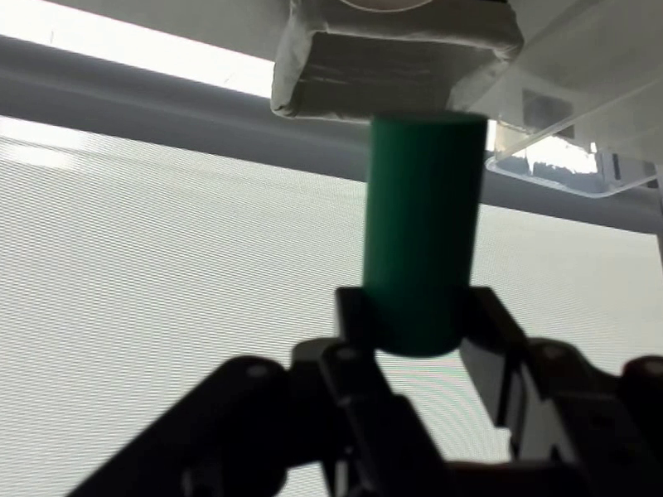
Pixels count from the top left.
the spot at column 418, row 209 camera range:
5.7 inches
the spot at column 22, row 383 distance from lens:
21.5 inches
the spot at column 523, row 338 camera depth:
5.4 inches
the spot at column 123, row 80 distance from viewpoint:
25.4 inches
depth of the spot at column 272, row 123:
28.5 inches
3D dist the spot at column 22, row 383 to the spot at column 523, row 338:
21.1 inches
